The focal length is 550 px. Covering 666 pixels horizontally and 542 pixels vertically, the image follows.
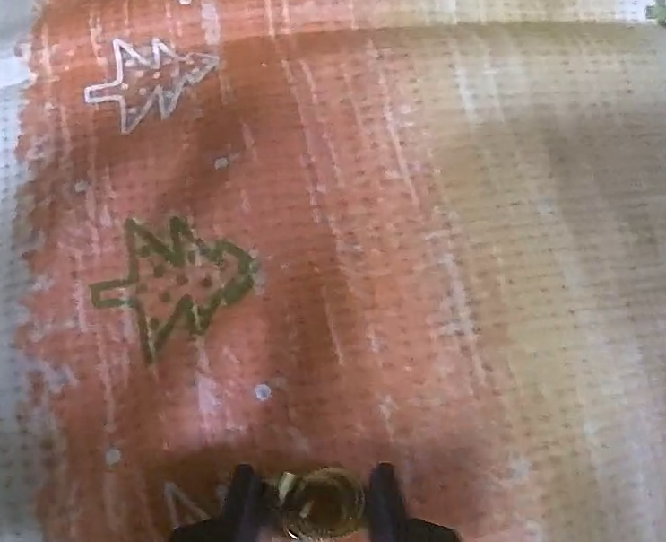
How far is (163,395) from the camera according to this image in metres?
0.118

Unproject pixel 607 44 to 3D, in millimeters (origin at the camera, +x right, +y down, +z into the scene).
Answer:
(95, -82, 164)

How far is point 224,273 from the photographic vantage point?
131mm

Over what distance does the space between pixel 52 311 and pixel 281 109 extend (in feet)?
0.265

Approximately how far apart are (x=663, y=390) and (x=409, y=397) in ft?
0.235

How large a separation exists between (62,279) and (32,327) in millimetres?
14

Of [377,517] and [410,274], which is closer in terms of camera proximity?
[377,517]

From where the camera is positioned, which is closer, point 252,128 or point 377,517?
point 377,517

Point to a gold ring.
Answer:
(322,504)

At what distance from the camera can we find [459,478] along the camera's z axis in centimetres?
11.8

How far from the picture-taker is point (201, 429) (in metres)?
0.116

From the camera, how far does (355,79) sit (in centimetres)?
15.3

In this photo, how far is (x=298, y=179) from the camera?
0.141 m

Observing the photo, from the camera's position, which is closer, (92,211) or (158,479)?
(158,479)

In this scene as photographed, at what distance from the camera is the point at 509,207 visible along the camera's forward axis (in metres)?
0.142

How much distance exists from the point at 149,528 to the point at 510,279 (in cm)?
10.5

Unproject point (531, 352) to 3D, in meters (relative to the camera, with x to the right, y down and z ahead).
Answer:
(0.049, 0.019, 0.129)

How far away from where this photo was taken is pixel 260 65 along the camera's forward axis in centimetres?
15.4
